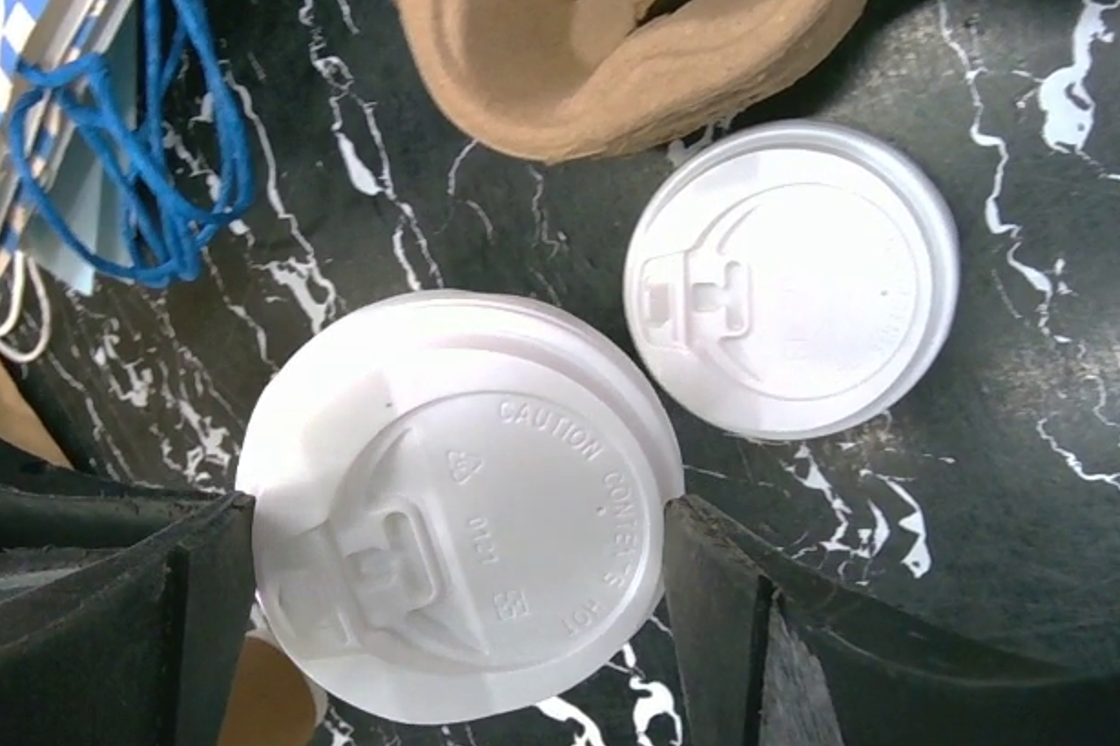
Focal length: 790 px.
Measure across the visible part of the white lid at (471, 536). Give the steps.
True size ~ 8.5 cm
Edges: (423, 291), (505, 710)
Size in the image = sqrt((505 - 423)**2 + (710 - 291)**2) = 427 px
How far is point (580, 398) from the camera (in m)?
0.14
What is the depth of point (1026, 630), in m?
0.24
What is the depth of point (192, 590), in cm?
11.0
